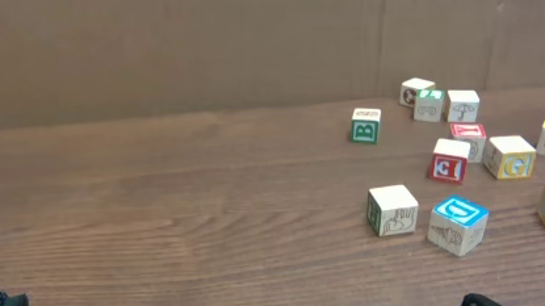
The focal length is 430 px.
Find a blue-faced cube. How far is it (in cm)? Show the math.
Location: (457, 216)
Edges: (432, 214), (483, 236)
Size in the image = sqrt((483 - 432)**2 + (236 - 214)**2) = 56 px
Actual size ~ 4.0 cm
Depth = focal length * actual size / size in the image = 430 * 4.0 / 56 = 30.7 cm
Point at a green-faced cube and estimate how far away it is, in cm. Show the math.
Location: (368, 114)
Edges: (364, 143), (367, 109)
Size in the image = sqrt((367 - 364)**2 + (143 - 109)**2) = 34 px
Actual size ~ 3.9 cm
Depth = focal length * actual size / size in the image = 430 * 3.9 / 34 = 49.3 cm
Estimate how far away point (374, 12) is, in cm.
55.3
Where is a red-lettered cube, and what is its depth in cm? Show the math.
Location: (449, 164)
Edges: (444, 181), (454, 141)
Size in the image = sqrt((454 - 444)**2 + (181 - 141)**2) = 41 px
Actual size ~ 4.0 cm
Depth = focal length * actual size / size in the image = 430 * 4.0 / 41 = 42.0 cm
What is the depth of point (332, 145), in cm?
50.0
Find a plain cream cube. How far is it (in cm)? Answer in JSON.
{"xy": [464, 100], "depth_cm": 49.6}
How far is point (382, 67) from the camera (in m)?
0.591
